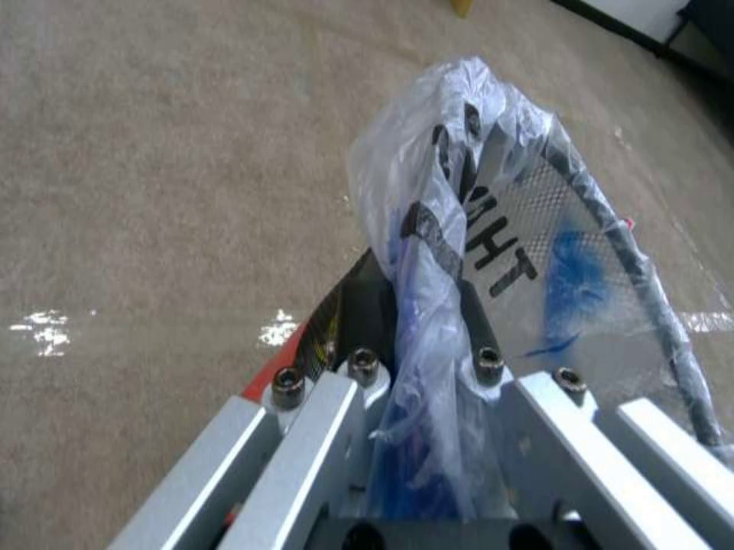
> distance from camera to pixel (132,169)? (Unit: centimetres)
51.5
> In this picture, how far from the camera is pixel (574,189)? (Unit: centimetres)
18.4
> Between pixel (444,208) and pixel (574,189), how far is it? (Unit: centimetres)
10.5
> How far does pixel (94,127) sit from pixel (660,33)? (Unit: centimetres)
268.9
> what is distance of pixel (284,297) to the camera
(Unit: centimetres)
51.5
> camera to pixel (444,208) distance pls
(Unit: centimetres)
11.7
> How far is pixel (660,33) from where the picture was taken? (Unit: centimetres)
206.5
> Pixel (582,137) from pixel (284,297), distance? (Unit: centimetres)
109.8
